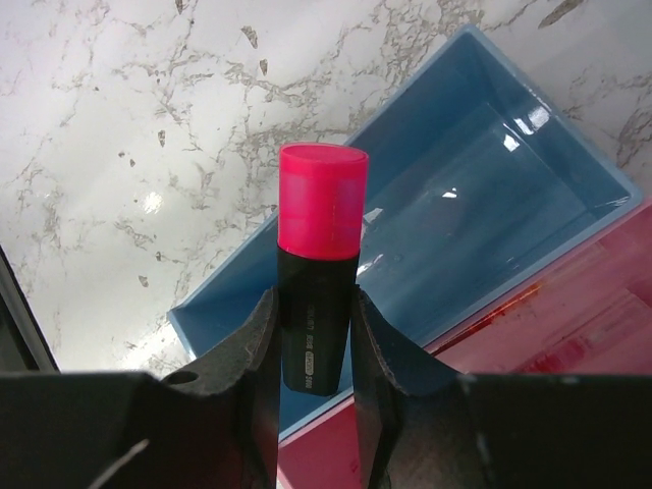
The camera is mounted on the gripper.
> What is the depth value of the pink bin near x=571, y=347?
7.0 in
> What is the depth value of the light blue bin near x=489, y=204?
7.4 in
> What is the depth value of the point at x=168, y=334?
11.3 in
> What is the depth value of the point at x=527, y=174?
7.1 in
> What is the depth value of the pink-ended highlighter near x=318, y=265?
4.8 in
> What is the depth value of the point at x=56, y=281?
13.2 in
